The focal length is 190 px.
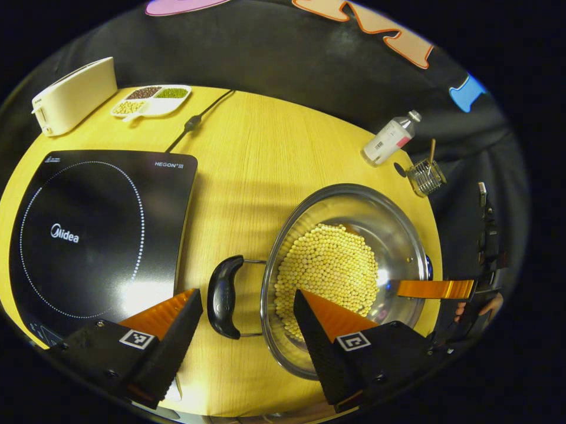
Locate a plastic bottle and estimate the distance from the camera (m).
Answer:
[391, 138], 0.312 m

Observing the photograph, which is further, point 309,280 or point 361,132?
point 361,132

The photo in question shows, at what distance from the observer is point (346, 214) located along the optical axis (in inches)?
9.68

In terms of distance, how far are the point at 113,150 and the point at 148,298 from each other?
202mm

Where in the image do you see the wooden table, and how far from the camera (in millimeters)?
(249, 153), 283 millimeters

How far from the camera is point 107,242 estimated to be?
114 millimetres

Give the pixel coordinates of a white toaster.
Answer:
(76, 94)

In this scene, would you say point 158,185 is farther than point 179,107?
No

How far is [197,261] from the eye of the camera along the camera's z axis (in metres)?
0.184

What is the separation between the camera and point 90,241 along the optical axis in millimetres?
105

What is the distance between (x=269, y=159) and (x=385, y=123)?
43.7cm

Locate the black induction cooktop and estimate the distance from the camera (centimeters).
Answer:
(96,235), 11.0 centimeters

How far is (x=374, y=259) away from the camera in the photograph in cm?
25.6

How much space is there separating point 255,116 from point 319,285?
0.360m

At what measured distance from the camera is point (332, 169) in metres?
0.334

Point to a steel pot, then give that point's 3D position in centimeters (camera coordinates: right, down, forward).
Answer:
[391,235], at (16.5, 3.9, 25.0)

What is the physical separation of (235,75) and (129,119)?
26.9 cm

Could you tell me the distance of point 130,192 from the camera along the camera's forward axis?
14.2cm

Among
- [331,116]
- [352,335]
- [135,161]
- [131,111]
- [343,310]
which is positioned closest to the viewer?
[352,335]

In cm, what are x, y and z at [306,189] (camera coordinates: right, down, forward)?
(3.7, -3.8, 28.8)

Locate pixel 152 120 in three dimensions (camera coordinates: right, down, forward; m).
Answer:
(-0.229, -0.198, 0.246)

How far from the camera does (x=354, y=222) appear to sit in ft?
0.841

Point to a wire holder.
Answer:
[425, 175]
